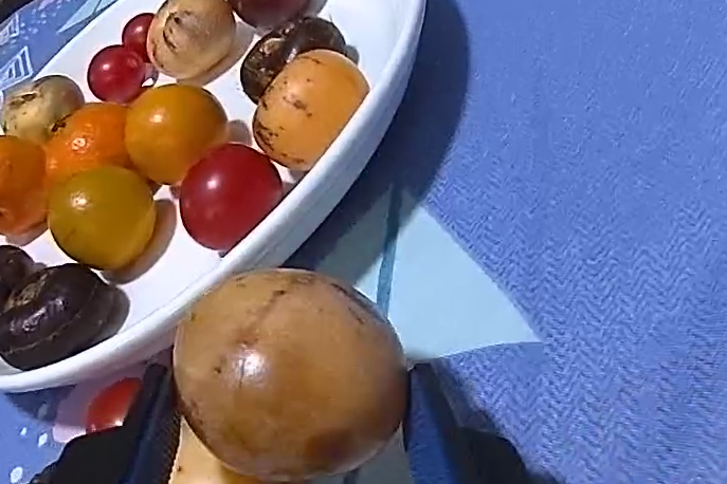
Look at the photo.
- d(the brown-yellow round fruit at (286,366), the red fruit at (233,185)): 4 inches
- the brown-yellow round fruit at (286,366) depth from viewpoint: 4 inches
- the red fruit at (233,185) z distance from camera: 7 inches
